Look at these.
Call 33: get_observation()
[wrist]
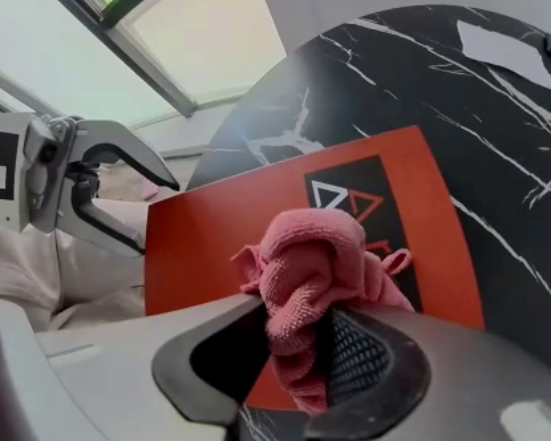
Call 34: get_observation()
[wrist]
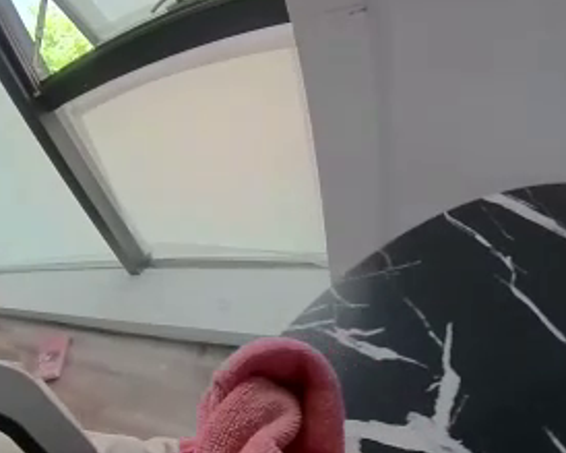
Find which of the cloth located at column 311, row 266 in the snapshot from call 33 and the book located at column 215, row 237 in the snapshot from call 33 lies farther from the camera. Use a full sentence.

Of the cloth located at column 311, row 266 in the snapshot from call 33 and the book located at column 215, row 237 in the snapshot from call 33, the more remote from the camera is the book.

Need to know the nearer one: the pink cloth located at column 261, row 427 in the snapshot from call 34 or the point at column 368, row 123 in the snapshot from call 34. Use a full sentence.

Looking at the pink cloth located at column 261, row 427 in the snapshot from call 34 and the point at column 368, row 123 in the snapshot from call 34, the camera sits closer to the pink cloth located at column 261, row 427 in the snapshot from call 34.

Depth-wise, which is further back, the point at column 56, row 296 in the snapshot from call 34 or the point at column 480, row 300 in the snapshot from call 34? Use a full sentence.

Of the point at column 56, row 296 in the snapshot from call 34 and the point at column 480, row 300 in the snapshot from call 34, the more remote from the camera is the point at column 56, row 296 in the snapshot from call 34.

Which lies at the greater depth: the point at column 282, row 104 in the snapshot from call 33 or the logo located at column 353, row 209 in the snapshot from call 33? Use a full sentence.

Given the point at column 282, row 104 in the snapshot from call 33 and the logo located at column 353, row 209 in the snapshot from call 33, the farther one from the lens is the point at column 282, row 104 in the snapshot from call 33.

